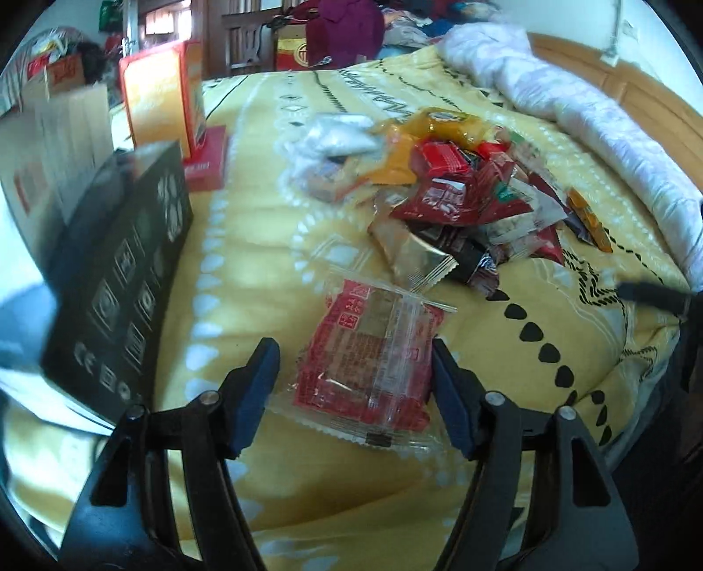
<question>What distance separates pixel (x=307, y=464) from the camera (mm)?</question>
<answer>About 88 millimetres.</answer>
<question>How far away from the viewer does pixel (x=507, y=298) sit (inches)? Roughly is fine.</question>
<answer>Its depth is about 6 inches.</answer>
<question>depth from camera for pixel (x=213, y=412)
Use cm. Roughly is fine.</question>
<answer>Around 6 centimetres.</answer>
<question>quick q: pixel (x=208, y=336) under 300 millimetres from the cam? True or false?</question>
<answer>True</answer>
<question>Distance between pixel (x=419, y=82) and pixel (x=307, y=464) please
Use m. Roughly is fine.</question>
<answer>Roughly 1.11 metres.</answer>
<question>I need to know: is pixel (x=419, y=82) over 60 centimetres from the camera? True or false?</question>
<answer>True</answer>
